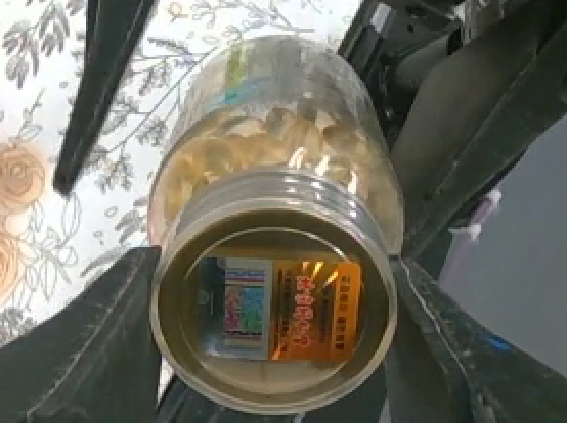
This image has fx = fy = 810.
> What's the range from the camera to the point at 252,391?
~0.132 m
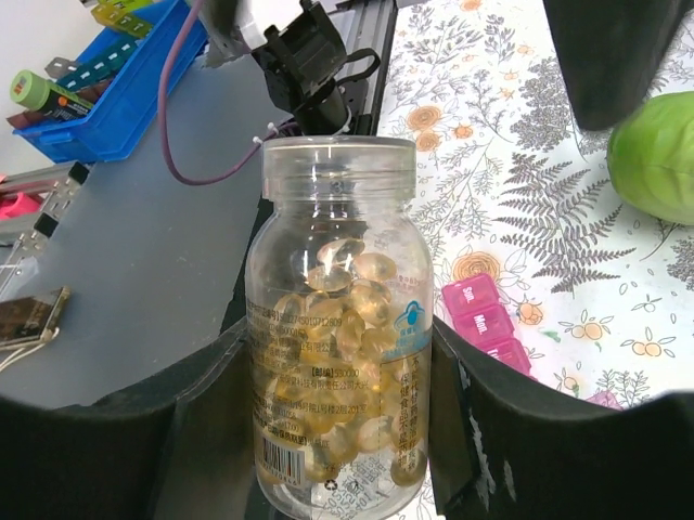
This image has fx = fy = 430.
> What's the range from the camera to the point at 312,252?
~0.098 m
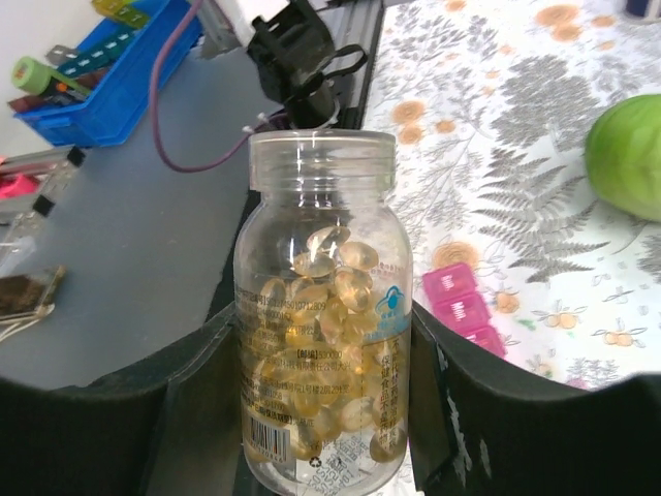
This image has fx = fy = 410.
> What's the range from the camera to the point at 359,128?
~0.499 m
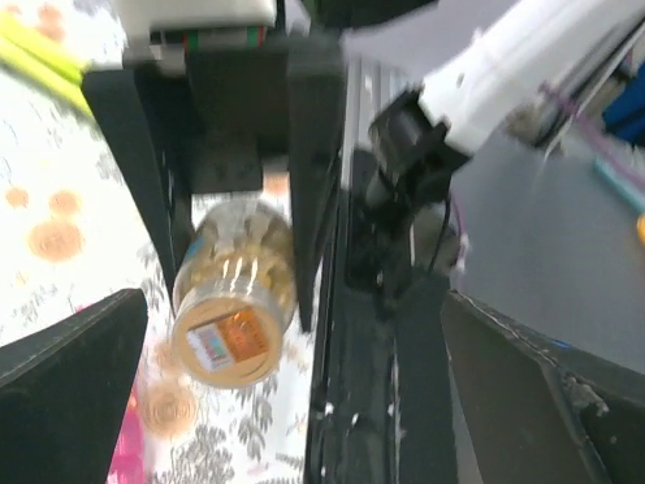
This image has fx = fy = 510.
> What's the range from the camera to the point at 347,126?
~0.641 m
